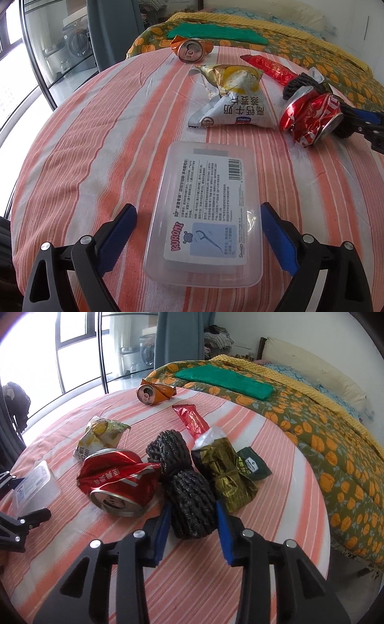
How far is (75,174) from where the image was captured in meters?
0.136

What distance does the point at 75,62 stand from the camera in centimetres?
156.3

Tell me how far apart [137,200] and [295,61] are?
1.783 ft

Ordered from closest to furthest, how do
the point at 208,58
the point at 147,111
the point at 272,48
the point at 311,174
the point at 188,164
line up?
the point at 188,164, the point at 311,174, the point at 147,111, the point at 208,58, the point at 272,48

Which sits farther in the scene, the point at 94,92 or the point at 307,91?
the point at 94,92

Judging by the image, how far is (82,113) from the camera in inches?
8.00

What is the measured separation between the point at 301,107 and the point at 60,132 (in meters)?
0.300

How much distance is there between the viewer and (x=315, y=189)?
117 mm

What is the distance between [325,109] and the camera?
0.390ft

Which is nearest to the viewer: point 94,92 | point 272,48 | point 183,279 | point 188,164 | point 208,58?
point 183,279

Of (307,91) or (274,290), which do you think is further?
(307,91)

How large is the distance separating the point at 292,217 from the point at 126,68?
37.2 cm

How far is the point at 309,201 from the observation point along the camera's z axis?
0.111m

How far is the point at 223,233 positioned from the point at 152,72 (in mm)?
282

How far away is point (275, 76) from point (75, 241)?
1.154 feet

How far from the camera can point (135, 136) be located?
0.534 feet

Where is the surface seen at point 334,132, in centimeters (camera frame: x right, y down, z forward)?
(20.0, -3.6, 16.4)

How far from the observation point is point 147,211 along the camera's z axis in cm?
11.4

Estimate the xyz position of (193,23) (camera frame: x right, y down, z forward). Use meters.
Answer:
(0.002, -0.714, 0.665)

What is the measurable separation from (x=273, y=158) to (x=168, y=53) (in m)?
0.349

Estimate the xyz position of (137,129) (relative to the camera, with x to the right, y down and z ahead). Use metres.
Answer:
(-0.058, -0.029, 0.169)

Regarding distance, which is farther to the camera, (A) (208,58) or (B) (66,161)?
(A) (208,58)

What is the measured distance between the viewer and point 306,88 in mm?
123
